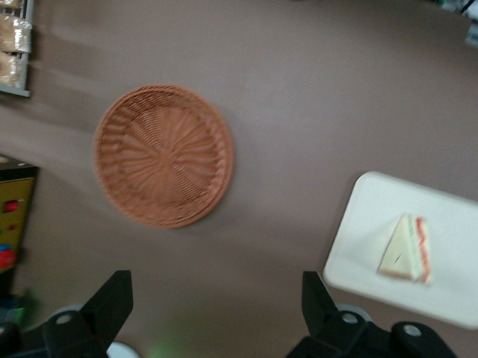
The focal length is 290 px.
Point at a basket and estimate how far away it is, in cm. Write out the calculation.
Location: (164, 155)
Edges: (106, 113), (221, 199)
Size in pixels = √((221 - 106)² + (199 - 113)²) = 144 px
Real size ≈ 29.3 cm
Distance from the camera = focal length · real size / size in pixels = 290 · 29.3 / 144 = 59.0 cm
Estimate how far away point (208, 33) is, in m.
0.607
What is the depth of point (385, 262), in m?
0.632
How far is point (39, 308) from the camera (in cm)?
71.4
